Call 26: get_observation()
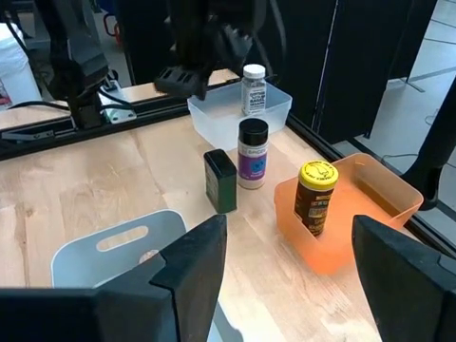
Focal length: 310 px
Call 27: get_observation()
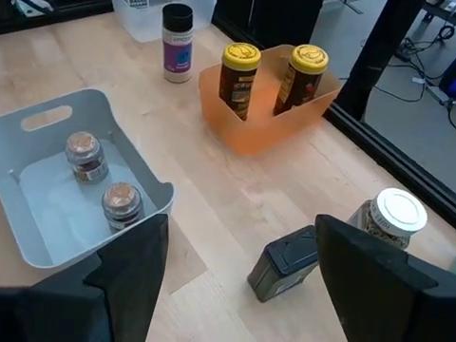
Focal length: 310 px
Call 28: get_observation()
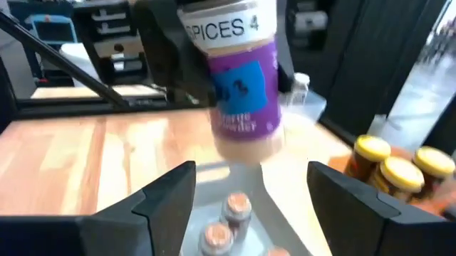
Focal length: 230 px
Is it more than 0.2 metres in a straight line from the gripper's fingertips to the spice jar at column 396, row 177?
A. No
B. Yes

B

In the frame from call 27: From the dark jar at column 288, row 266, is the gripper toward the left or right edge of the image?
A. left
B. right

A

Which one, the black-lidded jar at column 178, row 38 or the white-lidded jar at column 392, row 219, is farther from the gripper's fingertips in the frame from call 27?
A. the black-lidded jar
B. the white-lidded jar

A

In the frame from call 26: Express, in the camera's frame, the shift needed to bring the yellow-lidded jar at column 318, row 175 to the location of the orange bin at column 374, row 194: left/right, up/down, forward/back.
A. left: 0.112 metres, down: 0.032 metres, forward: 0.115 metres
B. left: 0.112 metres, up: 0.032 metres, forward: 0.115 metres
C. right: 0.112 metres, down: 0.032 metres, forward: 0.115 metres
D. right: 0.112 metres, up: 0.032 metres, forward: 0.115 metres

C

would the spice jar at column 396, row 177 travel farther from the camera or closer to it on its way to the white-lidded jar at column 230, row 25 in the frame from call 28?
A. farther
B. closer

B

